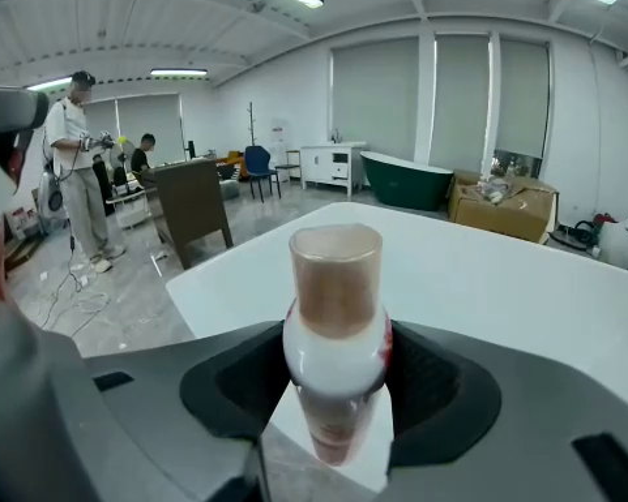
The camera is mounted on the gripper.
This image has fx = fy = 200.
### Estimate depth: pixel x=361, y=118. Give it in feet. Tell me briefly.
From the viewpoint of this photo, pixel x=361, y=118 is 10.0 feet away.

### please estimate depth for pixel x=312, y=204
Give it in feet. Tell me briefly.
Pixel x=312, y=204 has a depth from the camera of 9.7 feet.

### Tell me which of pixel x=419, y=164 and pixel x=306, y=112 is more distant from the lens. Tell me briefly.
Of pixel x=419, y=164 and pixel x=306, y=112, the camera is farther from pixel x=306, y=112.

